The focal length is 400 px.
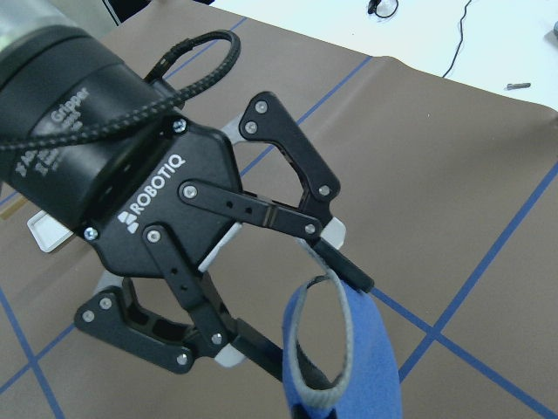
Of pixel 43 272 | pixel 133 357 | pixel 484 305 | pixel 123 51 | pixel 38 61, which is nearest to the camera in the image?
pixel 38 61

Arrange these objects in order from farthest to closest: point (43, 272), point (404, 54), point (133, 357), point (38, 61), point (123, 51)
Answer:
point (123, 51)
point (404, 54)
point (43, 272)
point (133, 357)
point (38, 61)

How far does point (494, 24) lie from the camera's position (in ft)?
3.07

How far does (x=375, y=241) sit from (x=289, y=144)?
39.8 cm

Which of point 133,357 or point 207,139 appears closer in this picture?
point 207,139

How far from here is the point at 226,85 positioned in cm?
89.0

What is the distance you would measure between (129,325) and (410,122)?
1.966 feet

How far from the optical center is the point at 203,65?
0.96 metres

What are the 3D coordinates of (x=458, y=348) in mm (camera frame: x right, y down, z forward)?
(203, 160, 460)

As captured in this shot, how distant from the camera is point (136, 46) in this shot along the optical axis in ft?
3.66

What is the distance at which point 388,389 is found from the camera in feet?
0.59

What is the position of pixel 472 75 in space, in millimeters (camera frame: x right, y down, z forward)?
(409, -283, 858)

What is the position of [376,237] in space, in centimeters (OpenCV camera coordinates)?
(13.6, 4.2, 57.1)

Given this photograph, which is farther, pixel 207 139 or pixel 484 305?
pixel 484 305

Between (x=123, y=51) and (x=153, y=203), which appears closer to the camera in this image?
(x=153, y=203)

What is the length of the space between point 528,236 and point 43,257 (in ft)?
2.53

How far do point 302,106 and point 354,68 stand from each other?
0.14 m

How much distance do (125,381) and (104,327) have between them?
0.40m

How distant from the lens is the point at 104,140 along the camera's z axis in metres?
0.17

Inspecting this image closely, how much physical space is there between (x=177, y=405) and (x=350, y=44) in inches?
35.69

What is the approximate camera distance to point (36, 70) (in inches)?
6.74

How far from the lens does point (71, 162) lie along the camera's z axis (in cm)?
17.4

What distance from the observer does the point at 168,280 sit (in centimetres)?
19.5
